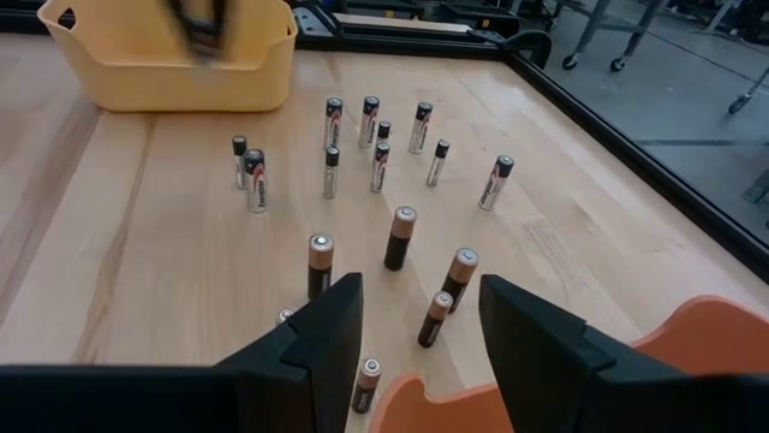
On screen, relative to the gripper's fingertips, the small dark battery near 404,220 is higher.
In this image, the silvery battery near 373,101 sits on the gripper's left.
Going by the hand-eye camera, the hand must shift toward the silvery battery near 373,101 up.
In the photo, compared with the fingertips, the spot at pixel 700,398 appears lower.
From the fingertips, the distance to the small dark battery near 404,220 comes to 12.4 centimeters.
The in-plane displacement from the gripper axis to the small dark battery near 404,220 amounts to 0.1 centimeters to the left and 2.7 centimeters down.
